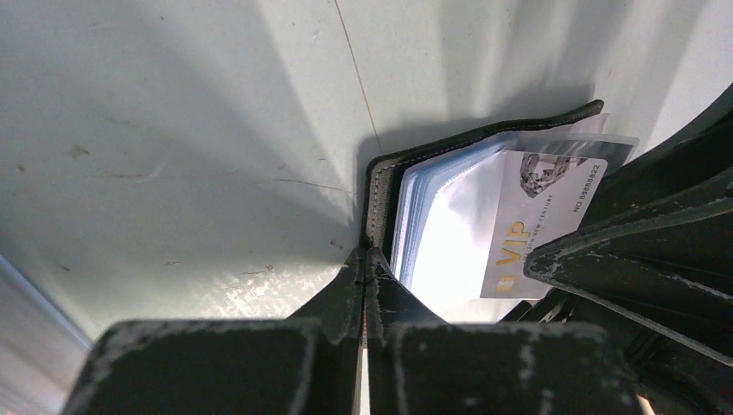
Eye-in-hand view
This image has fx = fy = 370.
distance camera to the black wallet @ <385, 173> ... 13.1 centimetres
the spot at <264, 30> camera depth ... 8.9 centimetres
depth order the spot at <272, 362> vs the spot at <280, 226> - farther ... the spot at <280, 226>
